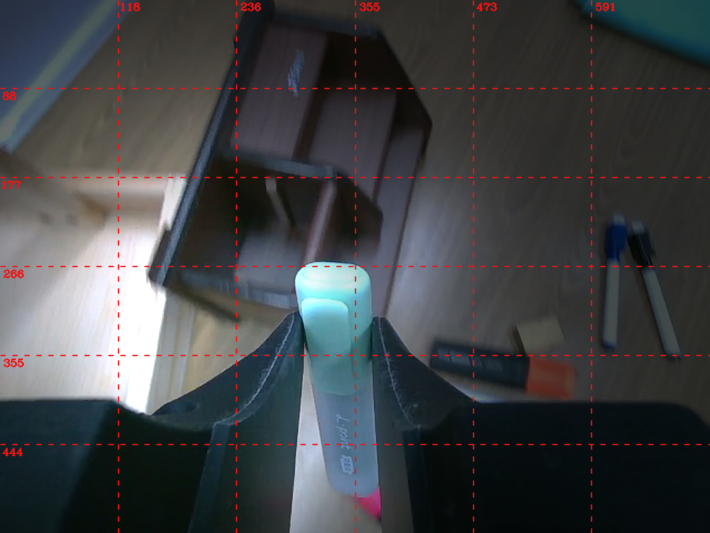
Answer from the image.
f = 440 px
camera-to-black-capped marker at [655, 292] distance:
0.341 metres
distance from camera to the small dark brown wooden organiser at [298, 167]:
0.249 metres
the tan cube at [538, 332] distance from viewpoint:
0.334 metres
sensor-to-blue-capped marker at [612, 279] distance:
0.345 metres
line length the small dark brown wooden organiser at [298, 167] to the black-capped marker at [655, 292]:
0.295 metres
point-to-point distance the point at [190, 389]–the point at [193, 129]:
0.240 metres
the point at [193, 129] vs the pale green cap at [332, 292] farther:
the point at [193, 129]
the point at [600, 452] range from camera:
0.031 metres
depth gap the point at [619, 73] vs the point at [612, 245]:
0.055 metres
